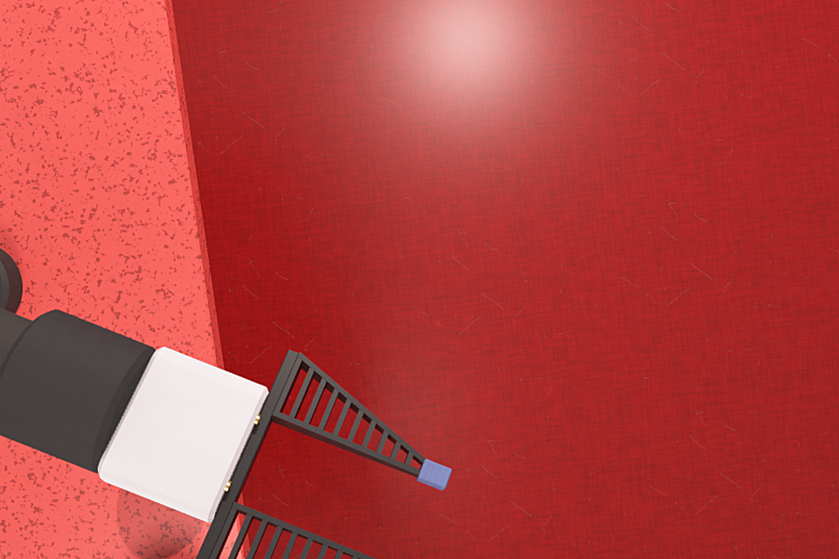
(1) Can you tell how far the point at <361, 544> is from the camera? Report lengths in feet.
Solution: about 5.0 feet
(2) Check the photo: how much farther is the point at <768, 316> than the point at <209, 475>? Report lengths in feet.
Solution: about 3.5 feet
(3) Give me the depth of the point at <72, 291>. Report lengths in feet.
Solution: about 2.7 feet
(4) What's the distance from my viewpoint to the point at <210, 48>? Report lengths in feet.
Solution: about 4.9 feet
